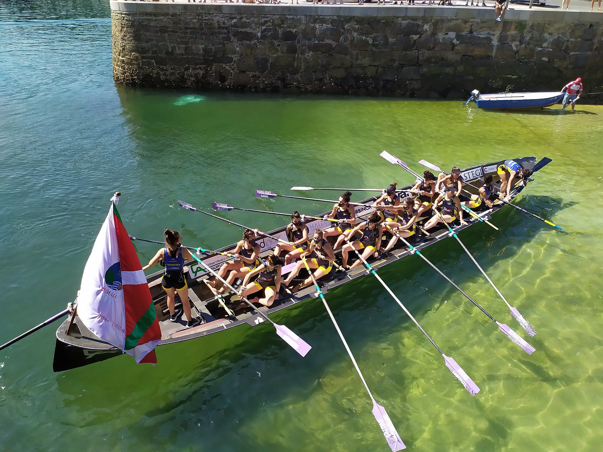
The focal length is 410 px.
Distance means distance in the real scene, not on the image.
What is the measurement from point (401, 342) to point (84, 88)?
2310 centimetres

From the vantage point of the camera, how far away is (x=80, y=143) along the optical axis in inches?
682

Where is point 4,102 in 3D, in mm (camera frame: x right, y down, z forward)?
(-14929, -6189, 20578)

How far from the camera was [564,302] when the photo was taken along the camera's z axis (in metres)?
10.1

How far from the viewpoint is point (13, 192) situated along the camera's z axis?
13633 mm

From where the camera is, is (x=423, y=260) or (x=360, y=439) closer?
(x=360, y=439)

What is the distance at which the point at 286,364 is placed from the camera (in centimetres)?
847

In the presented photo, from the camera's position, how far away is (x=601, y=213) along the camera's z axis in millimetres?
13672

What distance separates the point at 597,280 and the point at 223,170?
1246 centimetres

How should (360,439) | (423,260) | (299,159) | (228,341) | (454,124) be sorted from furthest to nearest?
(454,124), (299,159), (423,260), (228,341), (360,439)

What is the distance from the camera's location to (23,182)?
14.2m

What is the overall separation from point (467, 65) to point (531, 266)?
1632cm

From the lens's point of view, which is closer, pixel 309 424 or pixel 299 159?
pixel 309 424

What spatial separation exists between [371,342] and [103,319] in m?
5.46

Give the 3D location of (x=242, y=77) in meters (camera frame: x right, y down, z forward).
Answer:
(-3.39, -8.54, 23.55)

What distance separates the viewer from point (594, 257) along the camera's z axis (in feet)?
38.2

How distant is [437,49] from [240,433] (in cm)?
2274

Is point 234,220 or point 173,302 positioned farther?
point 234,220

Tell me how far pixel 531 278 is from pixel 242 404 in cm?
818

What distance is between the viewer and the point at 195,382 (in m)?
8.02

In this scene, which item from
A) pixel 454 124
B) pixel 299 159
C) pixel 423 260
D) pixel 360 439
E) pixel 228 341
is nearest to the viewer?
pixel 360 439

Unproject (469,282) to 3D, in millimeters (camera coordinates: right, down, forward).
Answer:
(4454, 1490, 10883)

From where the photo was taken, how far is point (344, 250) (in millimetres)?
10289
